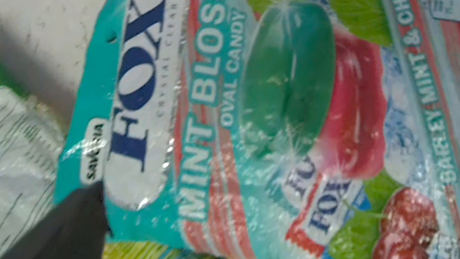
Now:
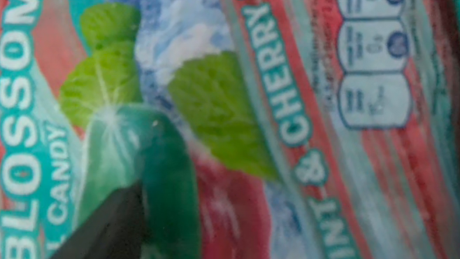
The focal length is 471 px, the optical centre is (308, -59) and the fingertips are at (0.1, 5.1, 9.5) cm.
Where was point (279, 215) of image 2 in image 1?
[388, 64]
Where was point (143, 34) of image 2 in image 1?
out of view
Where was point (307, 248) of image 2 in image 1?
[405, 80]
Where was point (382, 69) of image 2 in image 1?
out of view
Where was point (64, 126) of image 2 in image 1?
[246, 12]
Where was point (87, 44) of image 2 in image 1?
out of view
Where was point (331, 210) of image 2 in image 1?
[421, 59]
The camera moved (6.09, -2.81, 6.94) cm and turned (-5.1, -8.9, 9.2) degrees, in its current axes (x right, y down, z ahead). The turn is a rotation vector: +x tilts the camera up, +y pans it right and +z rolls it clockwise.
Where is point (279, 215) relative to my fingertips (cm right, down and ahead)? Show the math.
In image 1: (388, 64)
Lens distortion: small
Corrected for the turn = (388, 64) rotated by (5.1, 8.9, -9.2) degrees = (480, 4)
Parallax in y = 4 - 215 = -211 px
Pixels from centre = 4 - (-59) = 63 px
Depth = (focal length * move down - pixels from centre * move ahead) / parallax = (471 * (-2.81) - 63 * 6.94) / (-211) = (-1323.51 - 437.22) / (-211) = -1760.73 / (-211) = 8.3 cm
Right of the camera ~ -0.5 cm
Down from the camera ~ 4.5 cm
Offset = (right, down, depth) - fingertips = (-0.5, 4.5, 8.3) - (0.1, 5.1, 9.5) = (-0.6, -0.6, -1.2) cm
Between the fingers? maybe
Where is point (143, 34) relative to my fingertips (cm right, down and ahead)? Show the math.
In image 1: out of view, so can't triangulate
Depth ~ 9.5 cm
Right of the camera = (x - centre x) * depth / focal length = (143 - 308) * 9.5 / 471 = -3.3 cm
Down from the camera = (y - centre y) * depth / focal length = (34 - (-59)) * 9.5 / 471 = 1.9 cm
Offset = (right, down, depth) - fingertips = (-3.3, 1.9, 9.5) - (0.1, 5.1, 9.5) = (-3.4, -3.2, 0.0) cm
Between the fingers? no
